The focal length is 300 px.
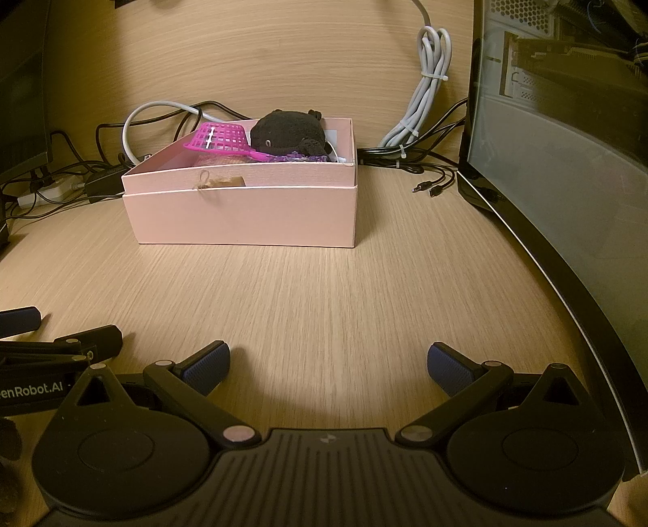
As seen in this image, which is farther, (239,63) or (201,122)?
(201,122)

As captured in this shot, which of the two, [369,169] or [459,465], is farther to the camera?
[369,169]

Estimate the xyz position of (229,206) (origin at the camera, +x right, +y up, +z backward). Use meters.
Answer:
(-0.074, 0.052, -0.213)

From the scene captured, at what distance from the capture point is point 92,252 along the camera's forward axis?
9.29 inches

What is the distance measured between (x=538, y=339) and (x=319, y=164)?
184 millimetres

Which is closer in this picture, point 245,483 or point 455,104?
point 245,483

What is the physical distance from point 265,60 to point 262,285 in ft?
1.03

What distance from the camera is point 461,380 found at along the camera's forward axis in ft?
0.32

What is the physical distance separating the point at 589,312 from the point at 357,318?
0.472ft

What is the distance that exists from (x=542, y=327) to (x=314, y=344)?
15.1cm

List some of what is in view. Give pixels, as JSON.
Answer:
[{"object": "bundled grey cord", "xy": [425, 106]}]

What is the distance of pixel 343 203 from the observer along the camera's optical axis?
0.21m

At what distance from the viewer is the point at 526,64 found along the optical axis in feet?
0.72

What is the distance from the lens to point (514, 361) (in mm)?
147

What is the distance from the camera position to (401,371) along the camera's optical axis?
0.482 ft

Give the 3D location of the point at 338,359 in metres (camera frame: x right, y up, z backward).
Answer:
(0.005, -0.043, -0.154)

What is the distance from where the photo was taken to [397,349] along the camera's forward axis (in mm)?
158

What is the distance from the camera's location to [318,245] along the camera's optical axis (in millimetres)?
232
